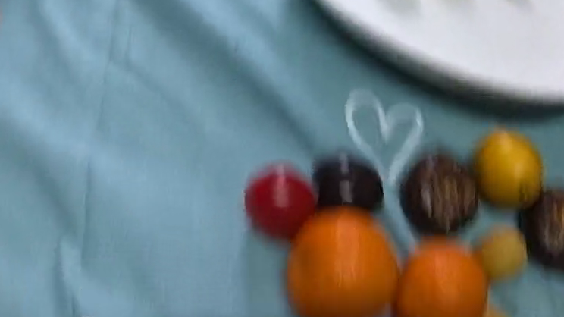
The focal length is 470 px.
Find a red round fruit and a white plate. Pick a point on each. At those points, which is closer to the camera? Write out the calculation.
Red round fruit: pixel (279, 201), depth ≈ 19.3 cm
White plate: pixel (540, 40), depth ≈ 27.4 cm
Depths: 19.3 < 27.4
Closer: red round fruit
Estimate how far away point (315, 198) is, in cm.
20.1
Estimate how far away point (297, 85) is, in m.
0.248
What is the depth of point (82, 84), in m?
0.249
